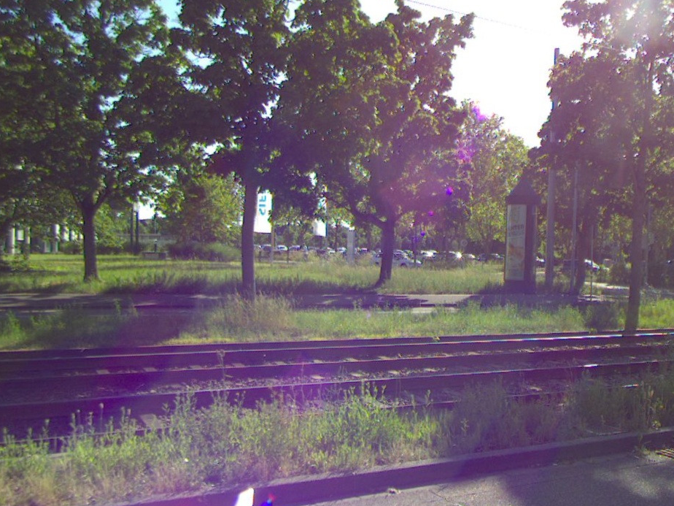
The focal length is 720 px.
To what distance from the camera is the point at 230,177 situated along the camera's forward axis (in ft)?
47.0

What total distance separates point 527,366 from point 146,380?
5337 millimetres

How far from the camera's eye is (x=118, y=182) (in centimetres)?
2823

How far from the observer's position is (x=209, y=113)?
41.7 feet

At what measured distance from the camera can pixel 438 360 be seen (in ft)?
37.6

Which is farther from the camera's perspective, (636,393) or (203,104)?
(203,104)

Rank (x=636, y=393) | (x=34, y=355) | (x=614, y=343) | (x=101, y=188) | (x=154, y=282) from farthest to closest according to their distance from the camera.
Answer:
(x=101, y=188) → (x=154, y=282) → (x=614, y=343) → (x=34, y=355) → (x=636, y=393)

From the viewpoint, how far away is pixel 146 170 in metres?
25.2

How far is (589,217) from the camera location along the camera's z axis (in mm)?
36404

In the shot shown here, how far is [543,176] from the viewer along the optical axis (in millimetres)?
36835

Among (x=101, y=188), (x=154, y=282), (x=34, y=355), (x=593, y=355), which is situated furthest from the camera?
(x=101, y=188)

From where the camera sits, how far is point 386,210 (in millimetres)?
31689

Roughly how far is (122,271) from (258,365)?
21.3 metres

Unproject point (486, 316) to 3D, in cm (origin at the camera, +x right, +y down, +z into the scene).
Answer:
(348, 142, 1638)

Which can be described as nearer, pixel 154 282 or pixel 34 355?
pixel 34 355

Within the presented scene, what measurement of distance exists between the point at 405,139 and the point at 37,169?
45.6 ft

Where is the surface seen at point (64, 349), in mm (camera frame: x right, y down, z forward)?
(-4110, 1409, 11241)

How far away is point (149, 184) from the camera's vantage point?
94.7ft

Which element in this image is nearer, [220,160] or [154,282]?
[220,160]

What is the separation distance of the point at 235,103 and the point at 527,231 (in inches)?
866

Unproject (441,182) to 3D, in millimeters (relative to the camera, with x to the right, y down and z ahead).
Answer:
(4661, -2988, 31532)

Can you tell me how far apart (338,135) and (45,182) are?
1898 cm

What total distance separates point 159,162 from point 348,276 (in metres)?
9.32
